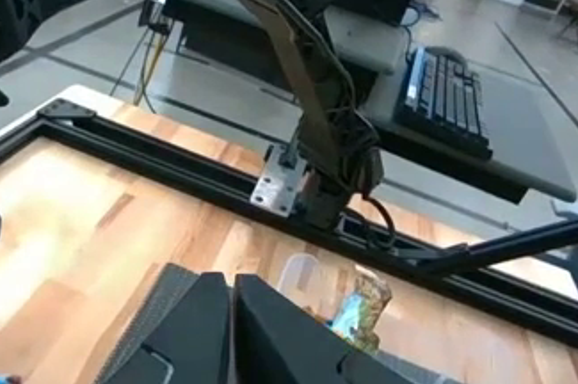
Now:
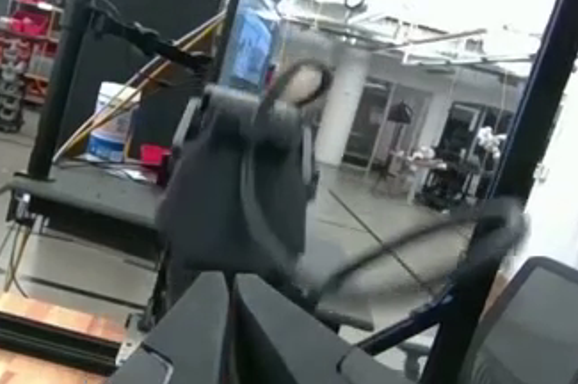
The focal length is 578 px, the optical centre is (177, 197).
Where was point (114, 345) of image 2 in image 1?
[250, 179]
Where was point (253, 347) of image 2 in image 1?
on the gripper
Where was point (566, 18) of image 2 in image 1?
out of view
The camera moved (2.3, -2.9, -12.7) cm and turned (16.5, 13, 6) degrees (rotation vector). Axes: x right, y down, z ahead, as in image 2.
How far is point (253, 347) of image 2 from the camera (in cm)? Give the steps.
In image 1: it moves with the camera, so can't triangulate
Depth by eye ≈ 8.4 cm
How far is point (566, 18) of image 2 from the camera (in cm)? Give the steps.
In image 1: out of view, so can't triangulate
Depth by eye ≈ 55.6 cm
